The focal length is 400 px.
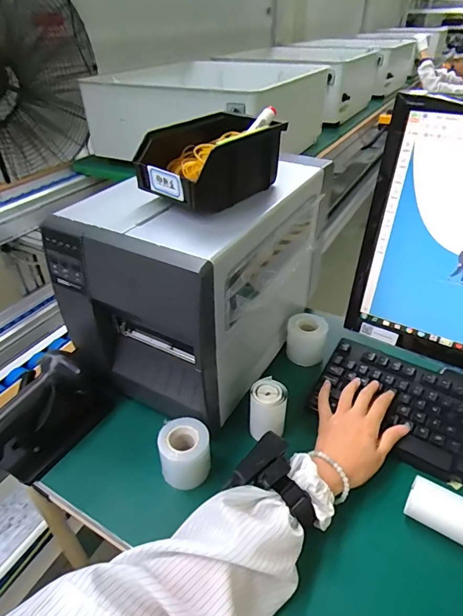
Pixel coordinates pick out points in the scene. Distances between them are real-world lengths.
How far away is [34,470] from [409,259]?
0.54 metres

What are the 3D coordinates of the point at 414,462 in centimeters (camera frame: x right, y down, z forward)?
(22.5, 19.0, 49.3)

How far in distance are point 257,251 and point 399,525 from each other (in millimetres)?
347

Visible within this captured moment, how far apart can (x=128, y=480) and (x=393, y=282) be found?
1.443ft

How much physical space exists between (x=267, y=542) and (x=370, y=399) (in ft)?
0.79

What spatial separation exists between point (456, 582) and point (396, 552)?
5.9cm

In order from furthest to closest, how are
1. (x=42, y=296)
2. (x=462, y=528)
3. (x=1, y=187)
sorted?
(x=42, y=296) → (x=1, y=187) → (x=462, y=528)

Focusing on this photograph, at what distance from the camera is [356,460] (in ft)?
1.51

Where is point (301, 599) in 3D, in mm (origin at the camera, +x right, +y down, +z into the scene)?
(68, 283, 387)

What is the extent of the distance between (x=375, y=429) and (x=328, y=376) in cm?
11.0

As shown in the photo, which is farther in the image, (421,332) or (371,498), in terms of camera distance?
(421,332)

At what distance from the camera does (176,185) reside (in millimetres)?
441

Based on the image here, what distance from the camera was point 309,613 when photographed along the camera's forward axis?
0.38 meters

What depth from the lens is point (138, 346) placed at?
534 millimetres

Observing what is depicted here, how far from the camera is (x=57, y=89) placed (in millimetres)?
1454

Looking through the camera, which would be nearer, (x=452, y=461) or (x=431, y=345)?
(x=452, y=461)

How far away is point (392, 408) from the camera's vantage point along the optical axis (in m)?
0.54

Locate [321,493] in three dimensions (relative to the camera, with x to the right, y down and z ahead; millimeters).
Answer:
(95, 195, 419)

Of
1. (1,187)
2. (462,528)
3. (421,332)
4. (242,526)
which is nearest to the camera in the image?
(242,526)

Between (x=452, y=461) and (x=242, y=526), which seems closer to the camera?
(x=242, y=526)

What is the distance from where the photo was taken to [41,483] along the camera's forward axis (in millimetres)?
482

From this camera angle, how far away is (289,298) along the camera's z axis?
63.3 centimetres

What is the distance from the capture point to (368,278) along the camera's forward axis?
54.8 cm
